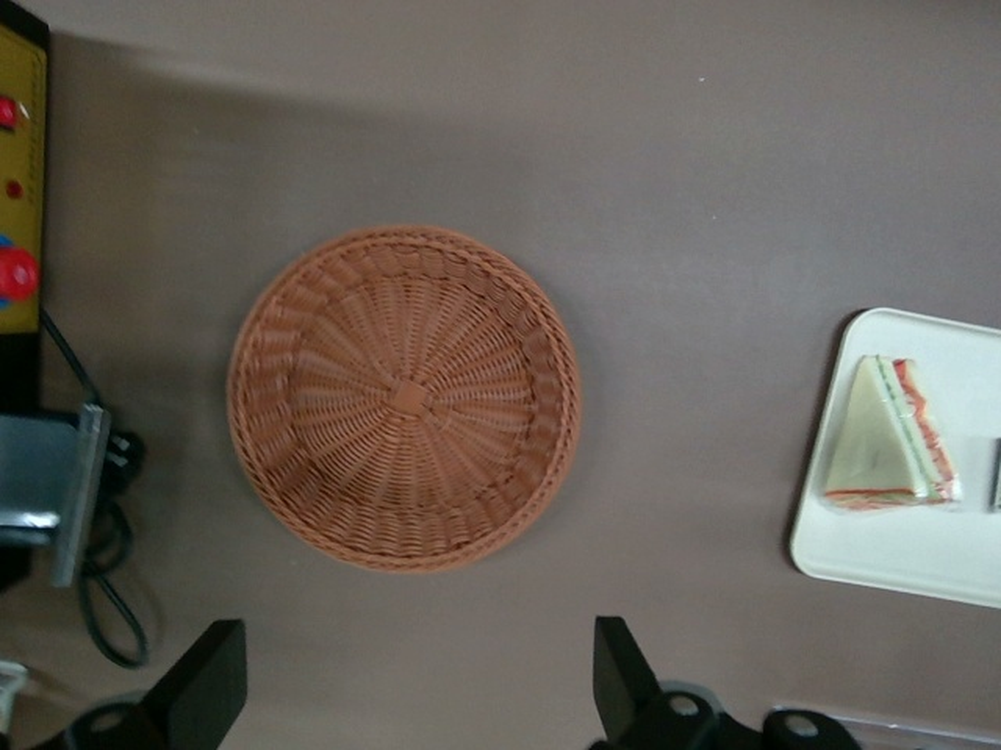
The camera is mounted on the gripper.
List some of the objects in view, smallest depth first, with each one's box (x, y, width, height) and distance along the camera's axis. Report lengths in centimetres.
1. wrapped sandwich: [826, 356, 136, 153], 51.8 cm
2. brown wicker basket: [228, 227, 352, 345], 54.1 cm
3. white tray: [791, 308, 210, 300], 59.3 cm

